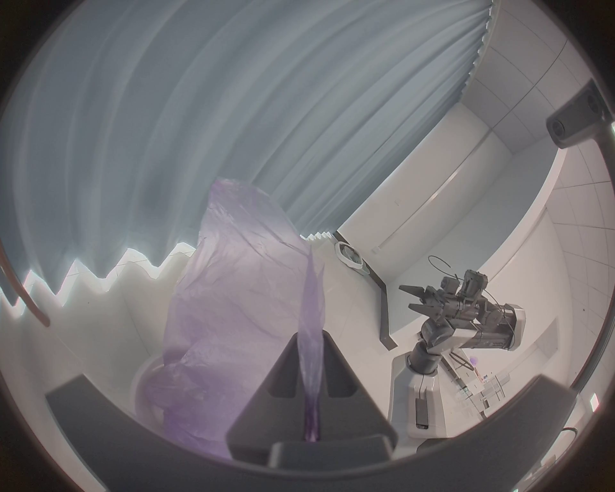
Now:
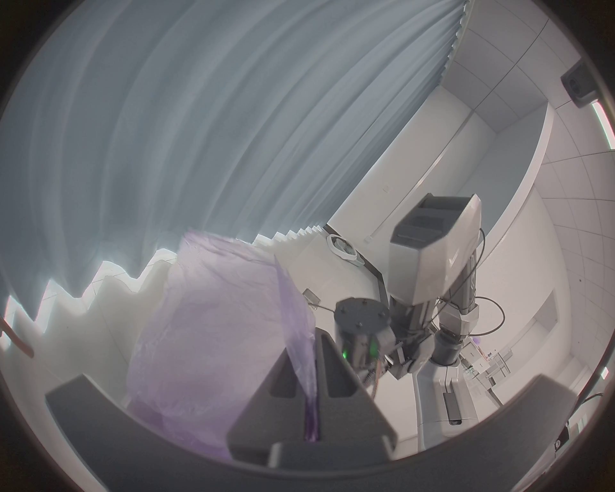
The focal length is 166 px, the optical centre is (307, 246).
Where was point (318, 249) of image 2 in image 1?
[326, 254]
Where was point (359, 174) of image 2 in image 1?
[372, 186]
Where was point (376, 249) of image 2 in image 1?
[383, 260]
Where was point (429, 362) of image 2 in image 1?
[408, 369]
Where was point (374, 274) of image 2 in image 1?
[378, 285]
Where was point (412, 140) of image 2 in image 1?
[427, 155]
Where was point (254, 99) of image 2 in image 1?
[275, 118]
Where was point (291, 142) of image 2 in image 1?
[307, 156]
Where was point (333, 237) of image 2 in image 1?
[342, 245]
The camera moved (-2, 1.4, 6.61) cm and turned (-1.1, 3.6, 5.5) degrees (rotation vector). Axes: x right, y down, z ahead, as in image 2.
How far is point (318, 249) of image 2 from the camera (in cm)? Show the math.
In image 1: (326, 254)
Lens distortion: small
Without the rotation = (326, 254) rotated by (1.1, -3.6, -5.5) degrees = (316, 249)
Shift in x = 316 − 318 = -2 px, too small to triangulate
Depth by eye ≈ 161.2 cm
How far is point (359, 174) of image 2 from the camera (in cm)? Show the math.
In image 1: (372, 186)
Lens distortion: small
Without the rotation = (372, 186) rotated by (1.1, -3.6, -5.5) degrees = (355, 178)
Shift in x = 355 − 359 = -4 px, too small to triangulate
Depth by eye ≈ 169.8 cm
